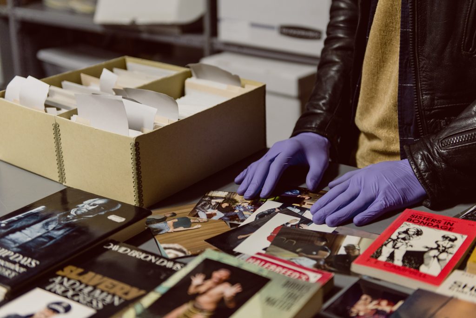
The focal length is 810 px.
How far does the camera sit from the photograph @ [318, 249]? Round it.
Looks like 1.2 metres.
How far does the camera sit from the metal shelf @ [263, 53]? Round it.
Looks like 2.3 metres.
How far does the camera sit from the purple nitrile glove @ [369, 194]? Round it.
Looks like 1.3 metres.
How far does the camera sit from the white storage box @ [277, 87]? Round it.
Looks like 2.2 metres.
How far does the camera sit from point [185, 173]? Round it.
Looks like 1.4 metres.
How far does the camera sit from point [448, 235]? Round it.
Looks like 1.2 metres.
